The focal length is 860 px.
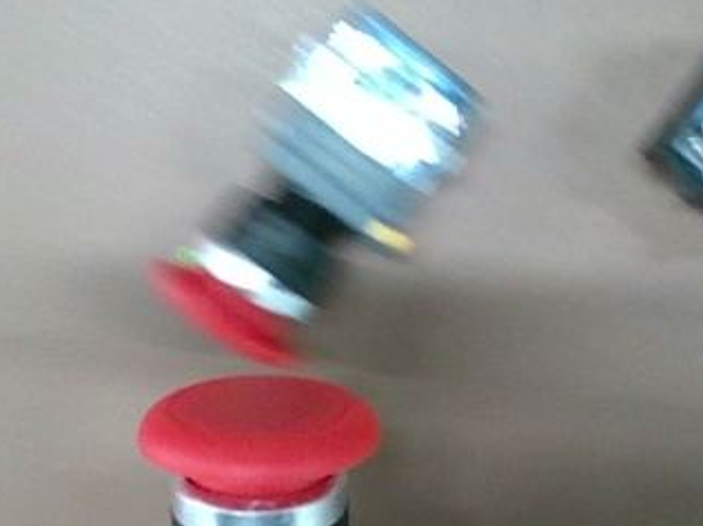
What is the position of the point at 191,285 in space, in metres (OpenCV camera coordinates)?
(-0.036, 0.005, 0.191)

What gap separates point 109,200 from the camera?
0.218m

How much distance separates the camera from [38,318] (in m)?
0.222

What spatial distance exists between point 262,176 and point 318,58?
4.1cm

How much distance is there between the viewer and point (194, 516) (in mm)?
137

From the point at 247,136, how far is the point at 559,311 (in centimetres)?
9.1

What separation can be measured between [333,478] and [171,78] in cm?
11.5

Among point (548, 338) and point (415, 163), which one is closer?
point (415, 163)

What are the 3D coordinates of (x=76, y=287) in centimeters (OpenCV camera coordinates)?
(-7.1, 0.7, 22.1)

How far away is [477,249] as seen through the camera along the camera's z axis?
22.1 centimetres

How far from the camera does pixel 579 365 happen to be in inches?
8.84

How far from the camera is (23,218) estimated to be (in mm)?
218

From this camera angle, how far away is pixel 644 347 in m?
0.224

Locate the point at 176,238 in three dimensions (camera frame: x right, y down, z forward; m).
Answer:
(-0.045, -0.006, 0.220)

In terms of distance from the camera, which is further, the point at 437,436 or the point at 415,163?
the point at 437,436

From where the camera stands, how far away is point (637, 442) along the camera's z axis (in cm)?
22.7

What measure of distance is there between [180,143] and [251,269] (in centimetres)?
4.7

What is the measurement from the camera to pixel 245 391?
0.522ft

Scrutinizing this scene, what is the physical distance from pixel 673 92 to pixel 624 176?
23mm

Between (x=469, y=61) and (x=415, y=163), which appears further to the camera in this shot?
(x=469, y=61)

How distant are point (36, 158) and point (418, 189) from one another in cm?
9.8
